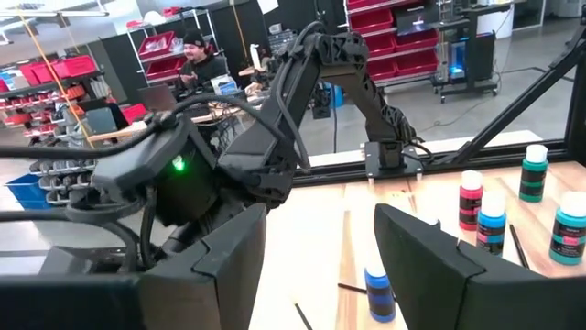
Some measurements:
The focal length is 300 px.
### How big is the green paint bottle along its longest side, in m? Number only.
0.101

